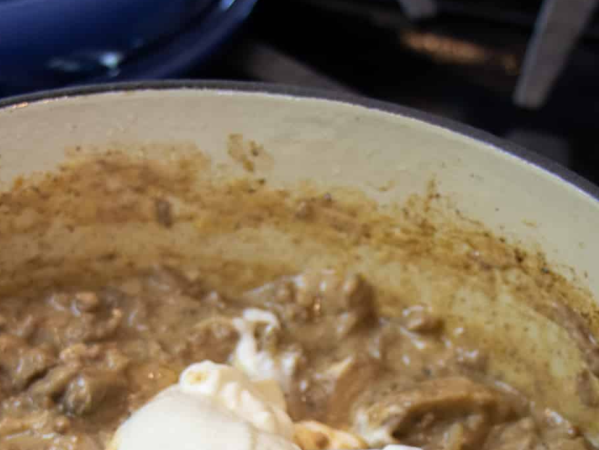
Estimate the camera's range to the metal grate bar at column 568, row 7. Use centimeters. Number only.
56.1
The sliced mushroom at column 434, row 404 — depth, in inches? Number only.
19.7
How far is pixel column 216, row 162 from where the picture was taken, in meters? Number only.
0.509
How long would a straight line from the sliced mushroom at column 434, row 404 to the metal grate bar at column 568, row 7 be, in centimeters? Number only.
12.8
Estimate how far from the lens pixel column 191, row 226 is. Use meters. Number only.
0.523
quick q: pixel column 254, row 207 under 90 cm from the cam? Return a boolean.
true
